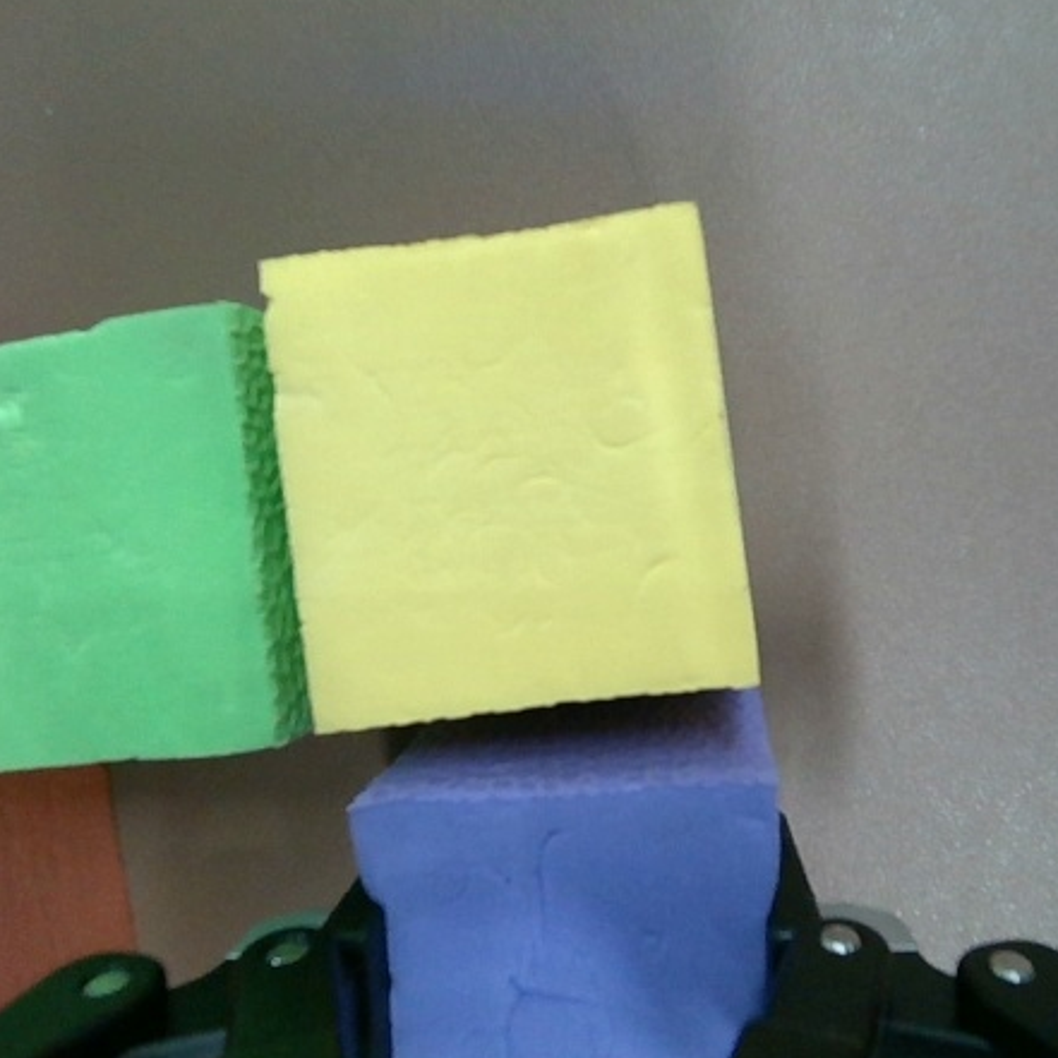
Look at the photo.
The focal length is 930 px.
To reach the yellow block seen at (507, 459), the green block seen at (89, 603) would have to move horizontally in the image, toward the right.
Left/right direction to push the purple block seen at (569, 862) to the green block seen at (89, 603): left.
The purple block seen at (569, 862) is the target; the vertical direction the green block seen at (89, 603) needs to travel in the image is down.
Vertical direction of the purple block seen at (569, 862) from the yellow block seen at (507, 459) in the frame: down
